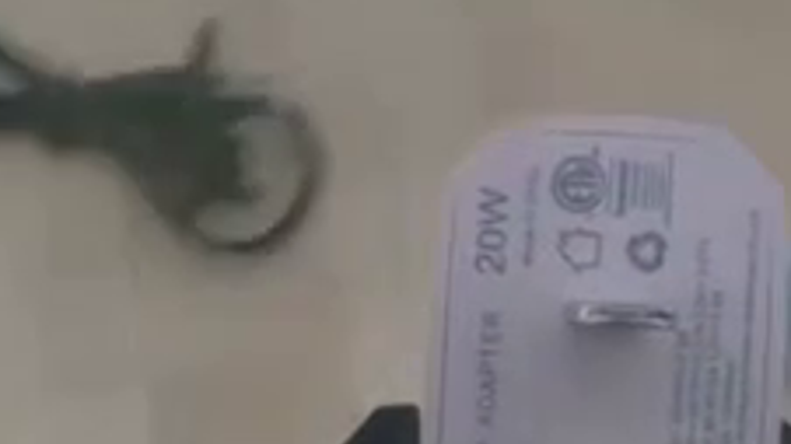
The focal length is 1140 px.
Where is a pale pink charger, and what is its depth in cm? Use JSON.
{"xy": [596, 382], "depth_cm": 8.9}
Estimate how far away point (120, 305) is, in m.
0.270
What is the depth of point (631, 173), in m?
0.091
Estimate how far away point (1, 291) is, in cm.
27.1
